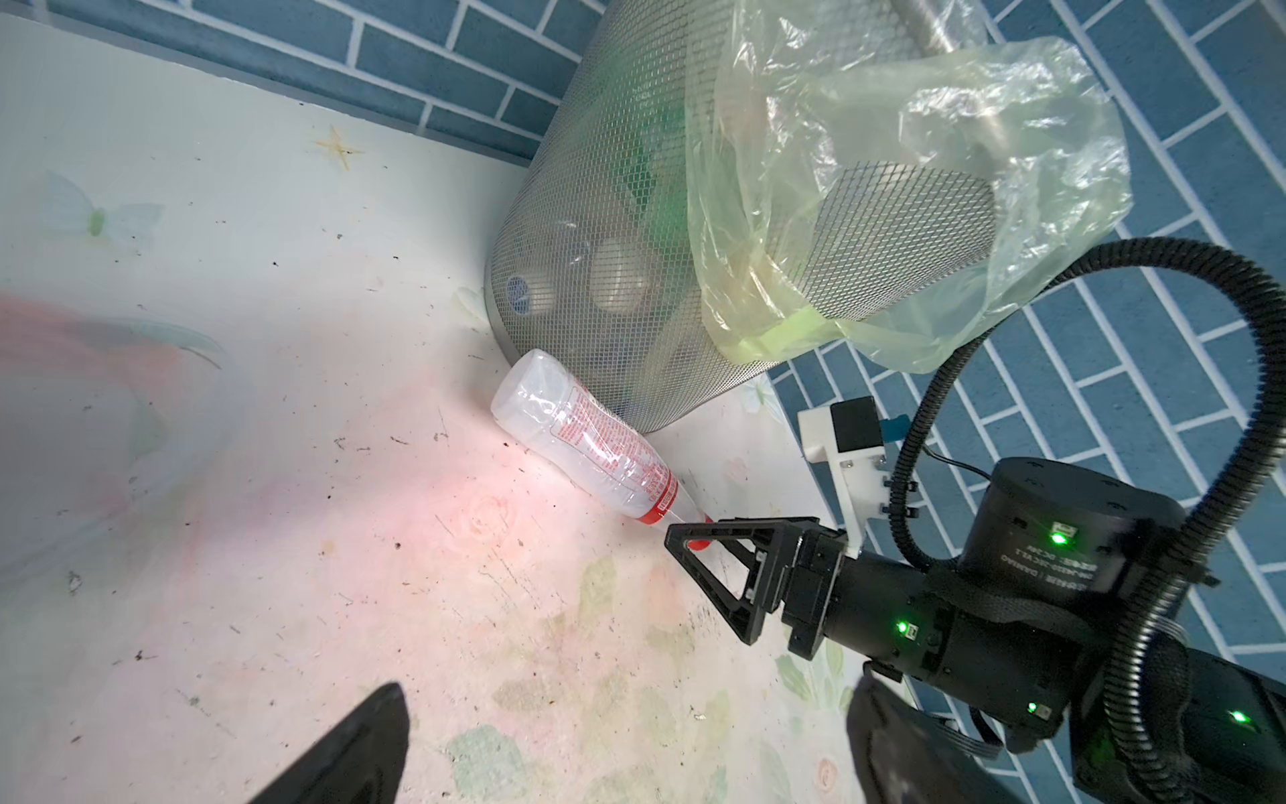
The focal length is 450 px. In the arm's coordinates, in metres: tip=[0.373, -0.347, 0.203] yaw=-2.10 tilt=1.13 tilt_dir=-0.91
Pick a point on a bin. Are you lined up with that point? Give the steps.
Bin: at (611, 208)
Going straight down, the gripper lands at: (379, 718)
Gap right in the picture ≈ 0.025 m
Gap up in the picture ≈ 0.228 m
Picture right, in the arm's axes = (cos(yaw), sin(yaw)) = (cos(-2.10), sin(-2.10)) = (-0.505, -0.863)
Picture up, in the arm's axes = (-sin(yaw), cos(yaw)) = (0.863, -0.505)
Move = gap right × picture right + gap up × picture up = 0.025 × (-0.505, -0.863) + 0.228 × (0.863, -0.505) = (0.184, -0.137) m
New position = tip + move = (0.373, -0.347) + (0.184, -0.137) = (0.557, -0.484) m
Length of the move = √(0.184² + (-0.137)²) = 0.229 m
Lined up (within 0.02 m)? 0.229 ≥ 0.02, so no
